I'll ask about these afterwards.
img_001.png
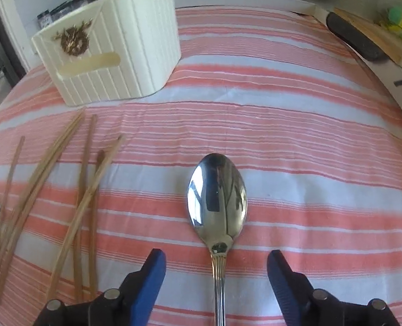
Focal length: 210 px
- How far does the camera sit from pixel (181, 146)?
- 18.6 centimetres
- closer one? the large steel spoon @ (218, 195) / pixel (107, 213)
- the large steel spoon @ (218, 195)
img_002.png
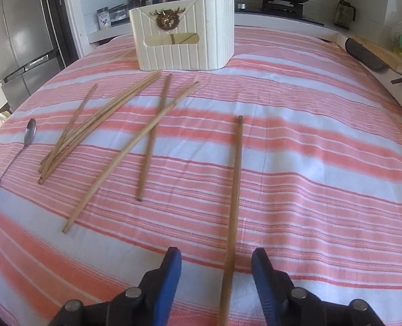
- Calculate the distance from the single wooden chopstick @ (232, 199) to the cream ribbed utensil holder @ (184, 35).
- 27.1 centimetres
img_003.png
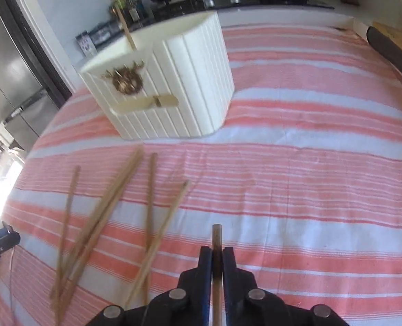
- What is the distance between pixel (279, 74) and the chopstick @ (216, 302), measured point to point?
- 32.3 centimetres
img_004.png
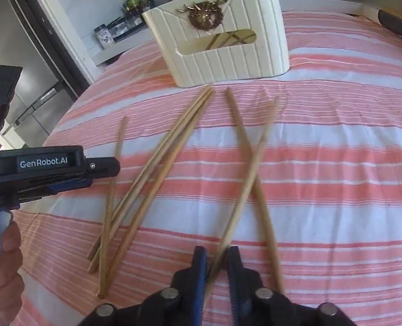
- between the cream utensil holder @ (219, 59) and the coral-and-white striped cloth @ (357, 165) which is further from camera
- the cream utensil holder
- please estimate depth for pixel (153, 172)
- 18.8 centimetres
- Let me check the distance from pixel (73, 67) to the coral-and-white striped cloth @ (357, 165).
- 96.8 centimetres
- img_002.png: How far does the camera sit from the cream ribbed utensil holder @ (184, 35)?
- 28.6 centimetres
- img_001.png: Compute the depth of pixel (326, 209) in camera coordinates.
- 13.8 centimetres
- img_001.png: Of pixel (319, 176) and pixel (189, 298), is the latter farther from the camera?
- no
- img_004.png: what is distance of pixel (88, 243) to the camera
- 16.2 centimetres
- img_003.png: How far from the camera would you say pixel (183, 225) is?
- 18.7 centimetres
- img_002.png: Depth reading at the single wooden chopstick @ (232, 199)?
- 15.0 centimetres
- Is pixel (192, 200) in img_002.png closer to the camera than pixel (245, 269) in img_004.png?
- no
